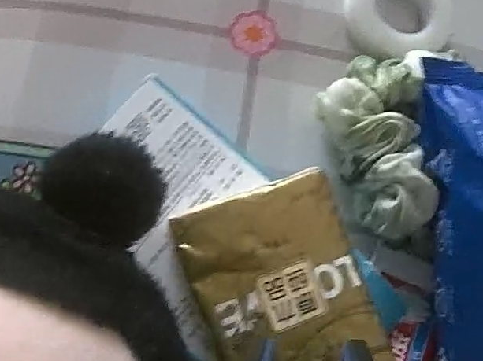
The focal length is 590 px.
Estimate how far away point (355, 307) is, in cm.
17.8
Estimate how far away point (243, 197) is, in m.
0.172
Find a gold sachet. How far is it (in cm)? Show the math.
Pixel: (265, 259)
Edges: (211, 325), (358, 271)
Apparent span = √((358 - 211)² + (325 - 271)²) = 157 px
Physical span ≈ 4.7 cm
Distance = focal length × physical span / apparent span = 590 × 4.7 / 157 = 17.7 cm
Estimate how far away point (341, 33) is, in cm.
24.3
